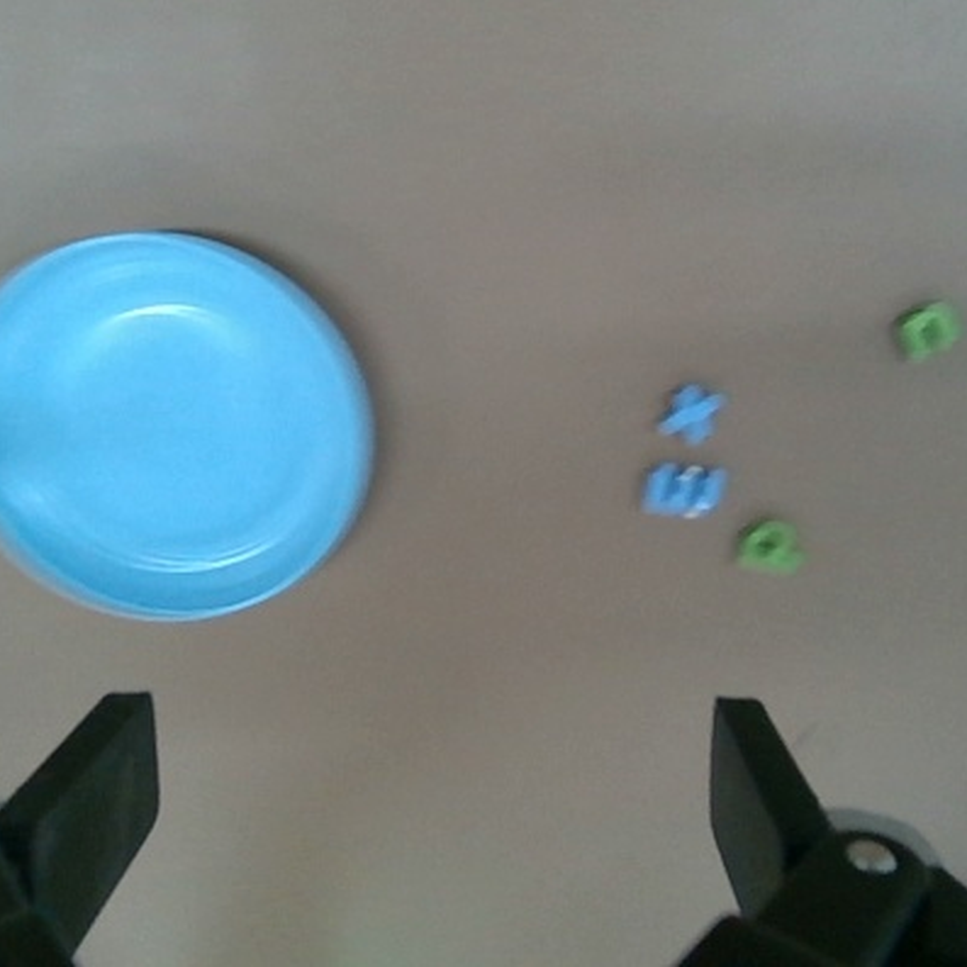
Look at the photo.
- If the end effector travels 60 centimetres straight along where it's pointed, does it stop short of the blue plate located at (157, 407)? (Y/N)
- N
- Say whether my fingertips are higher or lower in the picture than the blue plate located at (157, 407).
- In the picture, the fingertips appear lower than the blue plate located at (157, 407).
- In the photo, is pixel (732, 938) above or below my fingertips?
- Pixel (732, 938) appears below the fingertips in the photo.
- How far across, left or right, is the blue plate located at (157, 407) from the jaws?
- The sideways correction needed to align the end effector with the blue plate located at (157, 407) is 15.9 centimetres left.
